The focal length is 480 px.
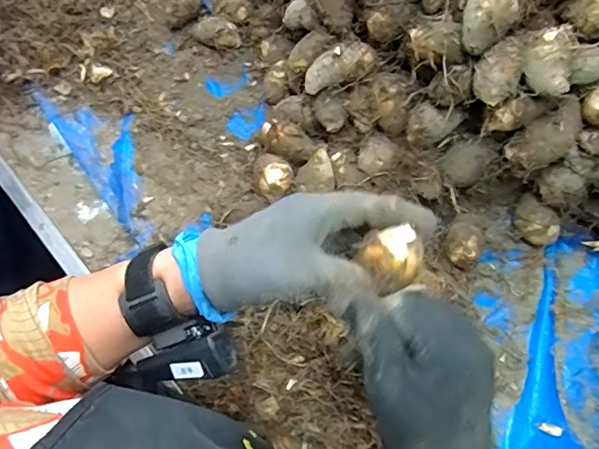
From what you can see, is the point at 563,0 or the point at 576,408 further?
the point at 576,408

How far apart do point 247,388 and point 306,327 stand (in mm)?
79

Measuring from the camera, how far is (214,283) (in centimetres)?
31.0

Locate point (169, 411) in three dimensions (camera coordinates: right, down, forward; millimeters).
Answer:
(-75, 108, 279)

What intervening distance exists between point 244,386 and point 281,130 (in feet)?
0.90

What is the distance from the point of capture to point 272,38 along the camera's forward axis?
1.946 ft

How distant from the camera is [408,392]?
0.820 feet

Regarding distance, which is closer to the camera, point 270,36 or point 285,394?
point 285,394

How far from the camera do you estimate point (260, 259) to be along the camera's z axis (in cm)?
30.0

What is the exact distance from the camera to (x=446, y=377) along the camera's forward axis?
24.7 cm

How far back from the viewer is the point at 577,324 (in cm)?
50.8

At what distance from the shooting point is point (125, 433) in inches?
9.64

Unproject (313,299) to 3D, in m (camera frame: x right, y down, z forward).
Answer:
(0.014, 0.074, 0.480)

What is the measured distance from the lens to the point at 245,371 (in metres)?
0.46

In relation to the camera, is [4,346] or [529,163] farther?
[529,163]

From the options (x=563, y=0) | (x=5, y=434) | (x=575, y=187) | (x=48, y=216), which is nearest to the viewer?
(x=5, y=434)

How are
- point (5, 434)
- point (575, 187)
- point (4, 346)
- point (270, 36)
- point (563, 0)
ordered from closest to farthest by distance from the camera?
1. point (5, 434)
2. point (4, 346)
3. point (563, 0)
4. point (575, 187)
5. point (270, 36)

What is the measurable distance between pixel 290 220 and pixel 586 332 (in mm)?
383

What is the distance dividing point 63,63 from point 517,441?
2.181ft

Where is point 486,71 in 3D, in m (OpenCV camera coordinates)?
(0.163, -0.133, 0.418)

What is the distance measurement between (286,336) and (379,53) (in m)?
0.30

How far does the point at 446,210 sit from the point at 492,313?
0.398 ft

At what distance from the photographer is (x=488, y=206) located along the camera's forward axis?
55.2cm
